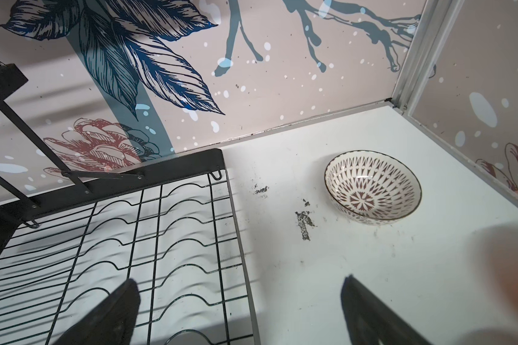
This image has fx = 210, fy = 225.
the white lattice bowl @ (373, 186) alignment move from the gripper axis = 20.8 cm right, 7.5 cm down
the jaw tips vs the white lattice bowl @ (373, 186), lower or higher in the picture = lower
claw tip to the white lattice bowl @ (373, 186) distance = 30.4 cm
